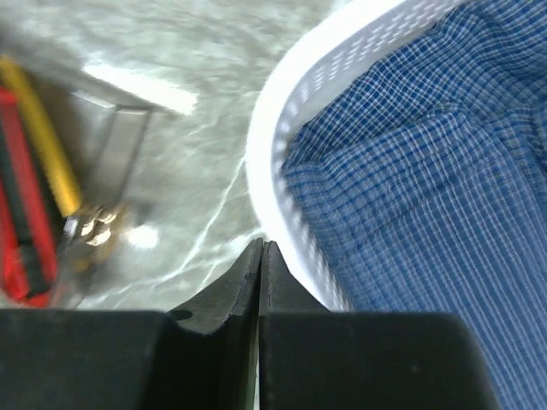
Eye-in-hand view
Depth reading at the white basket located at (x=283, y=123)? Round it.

0.18 metres

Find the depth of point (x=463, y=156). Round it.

0.22 metres

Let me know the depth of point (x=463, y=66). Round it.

0.22 metres

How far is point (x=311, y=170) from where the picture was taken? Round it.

0.22 metres

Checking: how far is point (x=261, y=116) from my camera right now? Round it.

0.17 metres

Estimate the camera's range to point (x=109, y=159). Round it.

0.26 metres

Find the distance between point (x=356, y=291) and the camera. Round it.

0.23 metres

